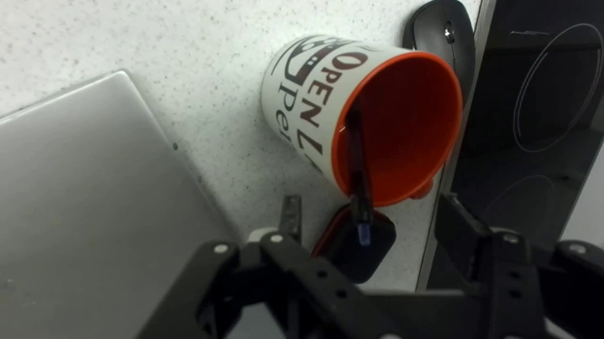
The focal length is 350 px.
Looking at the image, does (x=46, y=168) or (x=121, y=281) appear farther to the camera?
(x=121, y=281)

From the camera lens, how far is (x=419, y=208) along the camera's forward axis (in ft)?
1.194

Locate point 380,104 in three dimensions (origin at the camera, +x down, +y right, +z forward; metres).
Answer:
(-0.044, 0.051, 0.227)

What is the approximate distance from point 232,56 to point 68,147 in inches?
4.11

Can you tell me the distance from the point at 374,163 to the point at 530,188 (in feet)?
1.081

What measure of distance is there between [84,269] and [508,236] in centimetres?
22.6

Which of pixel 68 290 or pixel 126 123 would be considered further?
pixel 68 290

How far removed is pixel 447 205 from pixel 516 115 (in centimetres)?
27.5

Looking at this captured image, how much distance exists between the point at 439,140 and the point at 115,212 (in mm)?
193

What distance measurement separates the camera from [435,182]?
14.17 inches

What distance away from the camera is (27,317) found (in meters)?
0.206

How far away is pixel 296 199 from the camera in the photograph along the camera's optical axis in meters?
0.155

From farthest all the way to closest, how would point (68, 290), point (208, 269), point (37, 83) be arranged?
1. point (68, 290)
2. point (37, 83)
3. point (208, 269)

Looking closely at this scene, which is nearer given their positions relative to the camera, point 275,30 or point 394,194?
point 394,194

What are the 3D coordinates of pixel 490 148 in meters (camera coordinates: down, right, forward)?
(-0.024, 0.199, 0.369)

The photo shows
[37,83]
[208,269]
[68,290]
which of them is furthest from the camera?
[68,290]

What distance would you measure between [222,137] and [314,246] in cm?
13.6

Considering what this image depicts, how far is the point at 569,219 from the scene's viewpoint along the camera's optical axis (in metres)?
0.543

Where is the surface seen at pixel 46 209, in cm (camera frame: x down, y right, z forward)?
(2.1, -13.8, 18.7)

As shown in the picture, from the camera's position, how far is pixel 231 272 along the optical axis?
0.107 metres

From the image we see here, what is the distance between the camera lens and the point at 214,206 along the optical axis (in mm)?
254

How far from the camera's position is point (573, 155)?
0.456 m

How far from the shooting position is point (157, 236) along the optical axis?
0.733ft
